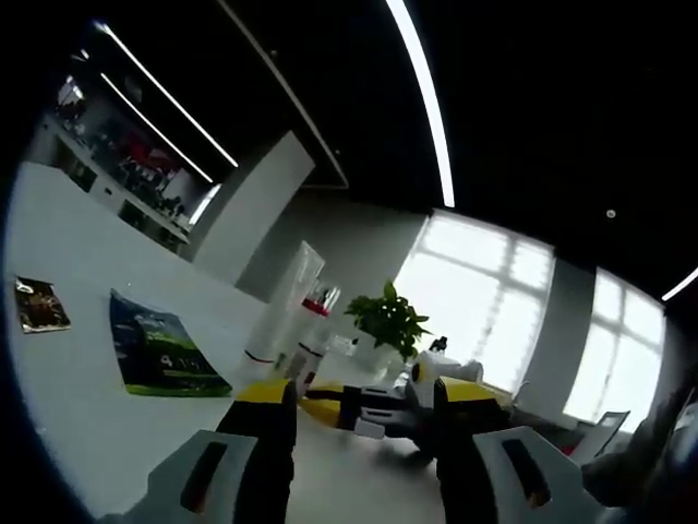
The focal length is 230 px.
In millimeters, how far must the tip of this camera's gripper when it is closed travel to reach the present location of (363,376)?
639

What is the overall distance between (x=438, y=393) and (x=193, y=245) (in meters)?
2.608

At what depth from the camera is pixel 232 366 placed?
0.253 metres

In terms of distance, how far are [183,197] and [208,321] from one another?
4.666 meters

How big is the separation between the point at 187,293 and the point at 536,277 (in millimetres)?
2909

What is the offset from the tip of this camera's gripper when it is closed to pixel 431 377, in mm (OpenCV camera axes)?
(81, 61, 103)

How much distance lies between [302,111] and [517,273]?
3008 millimetres

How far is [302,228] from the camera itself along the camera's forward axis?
313.1cm

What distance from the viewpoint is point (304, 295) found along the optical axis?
288mm

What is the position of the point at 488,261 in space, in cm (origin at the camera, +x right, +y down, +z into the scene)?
(144.9, -15.0, 233.0)

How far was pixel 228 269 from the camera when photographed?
2.282 meters

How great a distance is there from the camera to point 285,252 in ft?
9.925

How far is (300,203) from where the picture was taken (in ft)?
11.046

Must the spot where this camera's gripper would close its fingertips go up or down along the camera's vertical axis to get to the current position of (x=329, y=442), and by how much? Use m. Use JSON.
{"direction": "down", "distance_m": 0.132}

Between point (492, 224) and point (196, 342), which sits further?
point (492, 224)

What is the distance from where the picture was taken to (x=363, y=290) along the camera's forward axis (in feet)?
8.318

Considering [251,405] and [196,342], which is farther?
[196,342]

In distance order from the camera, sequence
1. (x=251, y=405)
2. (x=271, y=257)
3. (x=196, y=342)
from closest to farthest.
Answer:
(x=251, y=405), (x=196, y=342), (x=271, y=257)

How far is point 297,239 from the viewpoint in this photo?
3.064 m

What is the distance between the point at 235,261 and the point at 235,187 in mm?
839

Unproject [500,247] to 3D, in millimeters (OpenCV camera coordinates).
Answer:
(1650, -323, 2354)

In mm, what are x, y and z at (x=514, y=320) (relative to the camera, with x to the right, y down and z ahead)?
(1609, 476, 1991)

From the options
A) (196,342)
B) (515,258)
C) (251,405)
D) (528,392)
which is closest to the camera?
(251,405)

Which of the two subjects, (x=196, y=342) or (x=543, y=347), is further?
(x=543, y=347)

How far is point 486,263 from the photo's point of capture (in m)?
2.323

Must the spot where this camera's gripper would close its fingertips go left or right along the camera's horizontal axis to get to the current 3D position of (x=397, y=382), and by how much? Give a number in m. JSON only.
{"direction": "right", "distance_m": 0.156}

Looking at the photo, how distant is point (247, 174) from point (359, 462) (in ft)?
8.970
